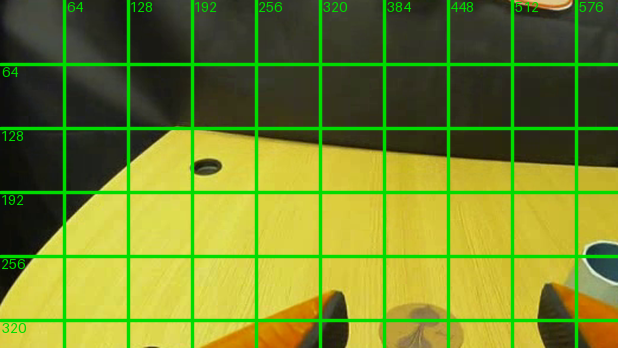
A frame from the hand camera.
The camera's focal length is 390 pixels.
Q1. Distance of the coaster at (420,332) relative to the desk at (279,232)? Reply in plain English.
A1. roughly 21.6 cm

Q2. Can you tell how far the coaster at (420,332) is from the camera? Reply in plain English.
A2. Around 31.7 cm.

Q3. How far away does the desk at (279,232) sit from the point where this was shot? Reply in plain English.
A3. It's 46.5 cm away.

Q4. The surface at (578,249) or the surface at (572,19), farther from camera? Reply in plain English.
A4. The surface at (572,19), I'd say.

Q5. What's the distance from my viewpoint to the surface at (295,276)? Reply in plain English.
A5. The camera is 40.0 cm from the surface at (295,276).

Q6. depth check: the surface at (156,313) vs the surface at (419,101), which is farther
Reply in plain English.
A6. The surface at (419,101), by depth.

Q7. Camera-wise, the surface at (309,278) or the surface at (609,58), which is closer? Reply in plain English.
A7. That would be the surface at (309,278).

